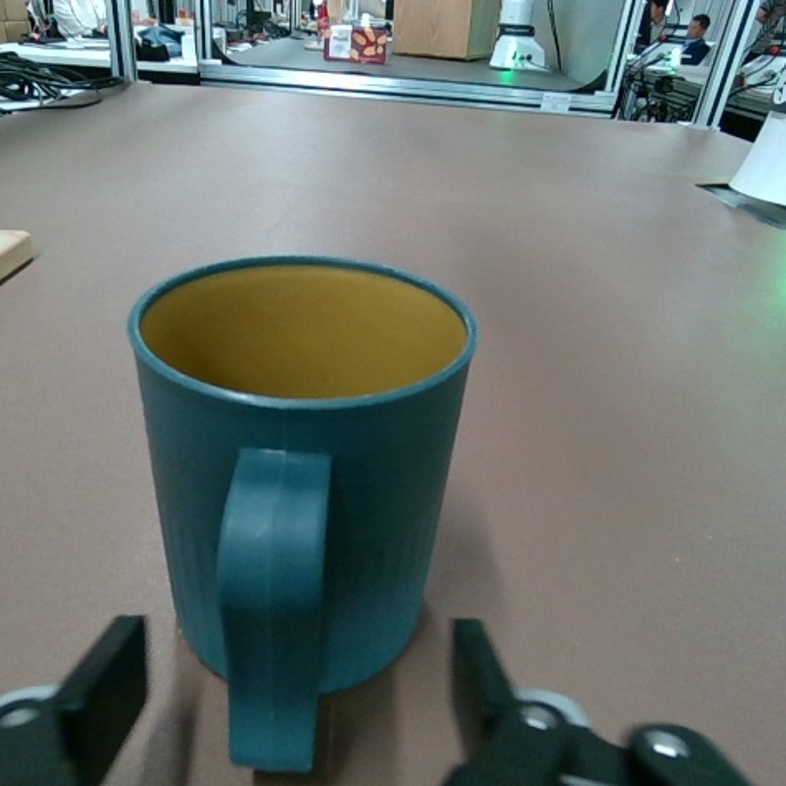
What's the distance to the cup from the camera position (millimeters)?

121 mm

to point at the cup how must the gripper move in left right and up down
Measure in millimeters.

Right 4 mm / up 51 mm

